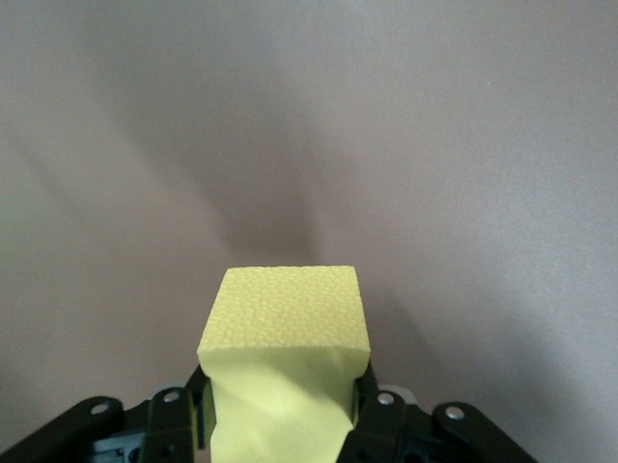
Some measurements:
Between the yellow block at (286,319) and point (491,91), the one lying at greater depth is point (491,91).
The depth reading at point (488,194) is 241 mm.
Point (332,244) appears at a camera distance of 274 mm.
